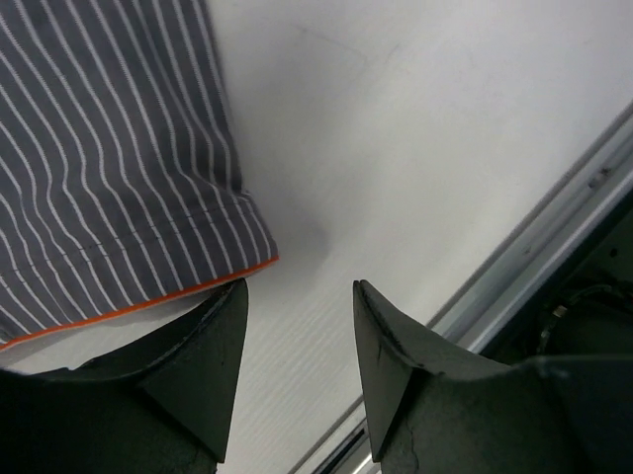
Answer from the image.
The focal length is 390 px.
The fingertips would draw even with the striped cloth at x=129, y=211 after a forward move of 0.01 m.
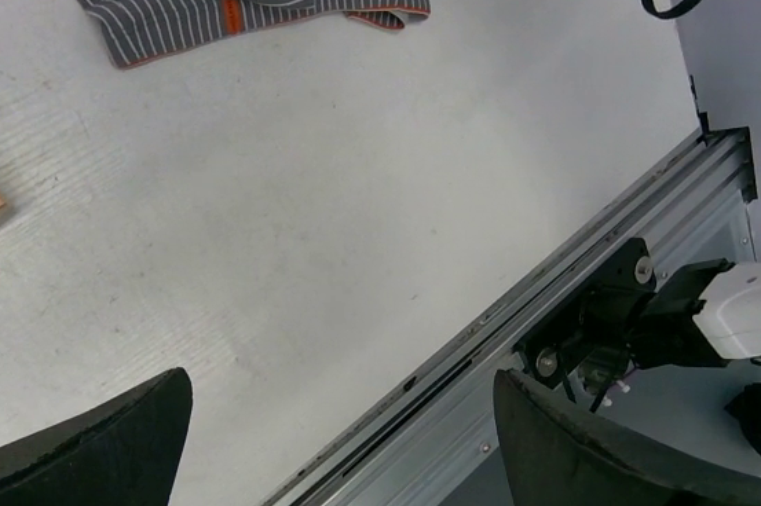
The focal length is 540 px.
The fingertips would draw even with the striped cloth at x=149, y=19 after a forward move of 0.26 m.
